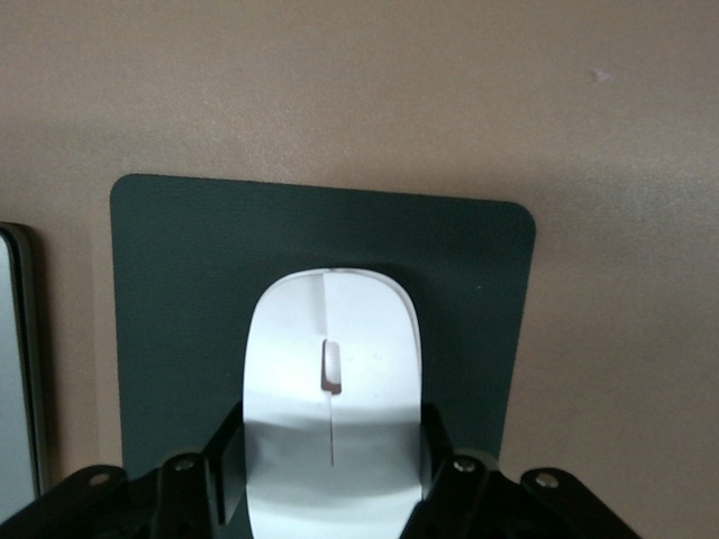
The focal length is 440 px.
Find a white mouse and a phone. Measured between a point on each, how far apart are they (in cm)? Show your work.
White mouse: pixel (333, 390), depth ≈ 13.5 cm
Phone: pixel (24, 455), depth ≈ 18.2 cm
Difference across the image ≈ 14.0 cm
Depth difference = 18.2 − 13.5 = 4.7 cm
Straight-line distance = √(difference across the image² + depth difference²) = √(14.0² + 4.7²) = 14.8 cm
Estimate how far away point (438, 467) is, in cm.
12.1
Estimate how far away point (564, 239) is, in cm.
16.3
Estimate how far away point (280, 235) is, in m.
0.167
